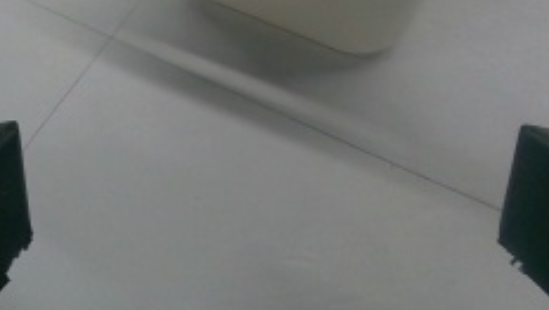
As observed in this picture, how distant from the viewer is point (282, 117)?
0.18 metres

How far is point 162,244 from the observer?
0.16m

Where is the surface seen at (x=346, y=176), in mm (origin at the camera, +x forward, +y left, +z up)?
(174, -23, -7)

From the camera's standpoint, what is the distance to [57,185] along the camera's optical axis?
16.6cm

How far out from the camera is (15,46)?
186 mm

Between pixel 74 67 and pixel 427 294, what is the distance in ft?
0.47

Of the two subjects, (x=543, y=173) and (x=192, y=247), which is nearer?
(x=543, y=173)

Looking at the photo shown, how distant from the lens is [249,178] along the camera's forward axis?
171 mm

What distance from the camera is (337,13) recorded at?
0.554 feet

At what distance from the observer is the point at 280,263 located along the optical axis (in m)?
0.16

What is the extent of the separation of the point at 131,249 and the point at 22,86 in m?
0.08

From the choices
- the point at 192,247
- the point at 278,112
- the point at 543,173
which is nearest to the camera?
the point at 543,173

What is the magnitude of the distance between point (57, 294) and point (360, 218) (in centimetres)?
9.7

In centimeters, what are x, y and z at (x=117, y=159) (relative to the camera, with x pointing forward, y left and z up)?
(17.1, 5.4, -0.2)

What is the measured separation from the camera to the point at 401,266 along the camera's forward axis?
16.3 cm

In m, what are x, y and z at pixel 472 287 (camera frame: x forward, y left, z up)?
(0.162, -0.058, -0.039)

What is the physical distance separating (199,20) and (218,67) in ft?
0.08

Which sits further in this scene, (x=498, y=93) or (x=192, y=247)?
(x=498, y=93)

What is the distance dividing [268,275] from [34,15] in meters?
0.14

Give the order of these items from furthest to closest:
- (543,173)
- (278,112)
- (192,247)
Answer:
(278,112) → (192,247) → (543,173)

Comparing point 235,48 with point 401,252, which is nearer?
point 401,252

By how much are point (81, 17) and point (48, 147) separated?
5.7cm

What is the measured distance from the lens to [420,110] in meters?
0.19
